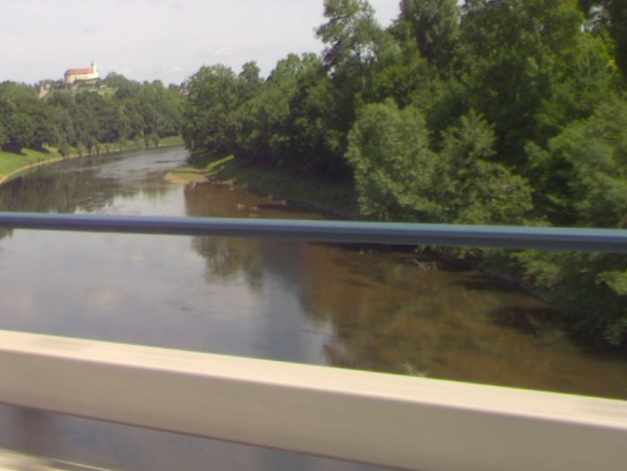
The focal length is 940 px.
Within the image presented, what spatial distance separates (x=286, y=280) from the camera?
3.00 meters

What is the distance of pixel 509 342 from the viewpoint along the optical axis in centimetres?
6480

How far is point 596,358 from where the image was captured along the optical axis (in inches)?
2004

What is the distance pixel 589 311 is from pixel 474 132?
18885mm

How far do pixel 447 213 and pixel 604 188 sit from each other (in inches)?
1072

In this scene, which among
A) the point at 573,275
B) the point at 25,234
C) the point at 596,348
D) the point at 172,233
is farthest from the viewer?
the point at 596,348

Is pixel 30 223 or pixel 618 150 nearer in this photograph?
pixel 30 223

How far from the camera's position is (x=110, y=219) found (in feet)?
11.2

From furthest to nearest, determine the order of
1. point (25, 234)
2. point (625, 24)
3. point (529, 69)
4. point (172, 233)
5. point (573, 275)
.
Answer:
point (529, 69) > point (625, 24) > point (573, 275) > point (25, 234) > point (172, 233)

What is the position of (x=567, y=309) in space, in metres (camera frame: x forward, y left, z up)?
(53.08, -12.33, -3.45)

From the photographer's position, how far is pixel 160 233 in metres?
3.31

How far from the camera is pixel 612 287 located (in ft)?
156

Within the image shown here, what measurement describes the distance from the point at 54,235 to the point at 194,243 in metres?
0.58

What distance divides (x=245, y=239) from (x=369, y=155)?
8034 cm

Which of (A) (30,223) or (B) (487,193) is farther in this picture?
(B) (487,193)

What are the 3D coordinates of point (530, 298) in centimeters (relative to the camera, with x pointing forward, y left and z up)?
(6496, -1301, -359)

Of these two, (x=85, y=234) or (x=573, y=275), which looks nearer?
(x=85, y=234)

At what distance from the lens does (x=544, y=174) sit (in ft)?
216

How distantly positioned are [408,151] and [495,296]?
47.4ft

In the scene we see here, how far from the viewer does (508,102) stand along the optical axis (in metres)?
78.4

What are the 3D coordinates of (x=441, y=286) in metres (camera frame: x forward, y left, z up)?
(74.12, -8.79, -3.48)

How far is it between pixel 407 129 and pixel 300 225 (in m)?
77.1

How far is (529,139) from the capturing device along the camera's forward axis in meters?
76.4
